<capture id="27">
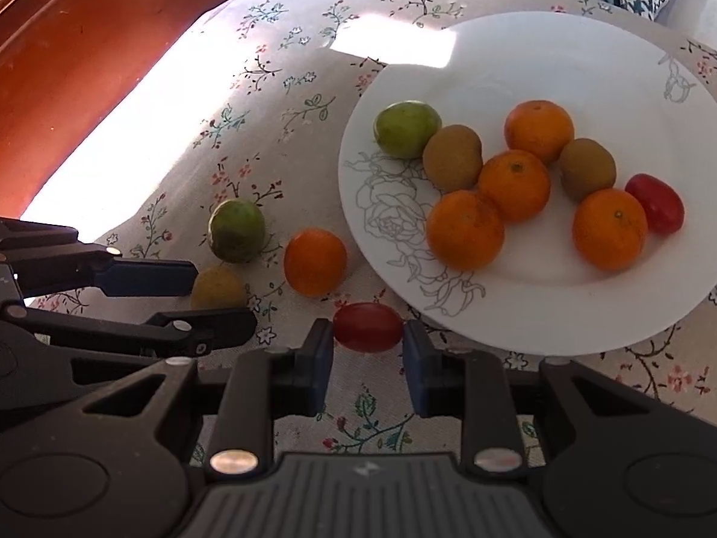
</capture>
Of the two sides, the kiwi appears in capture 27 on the right.
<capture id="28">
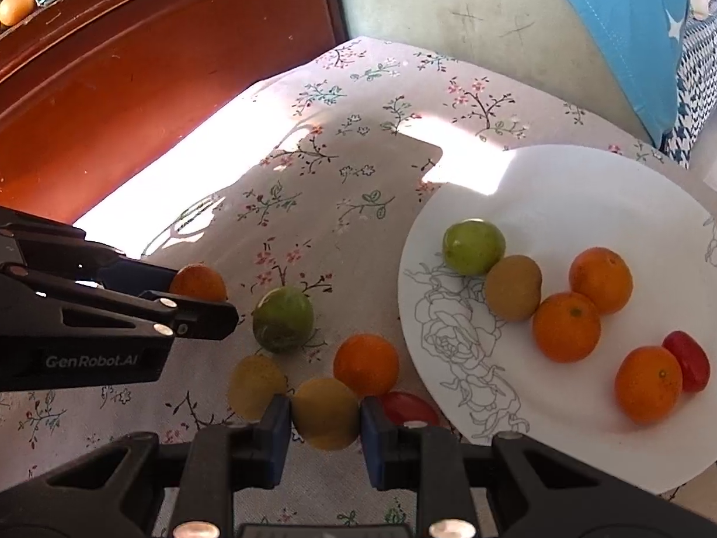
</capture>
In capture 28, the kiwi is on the right.
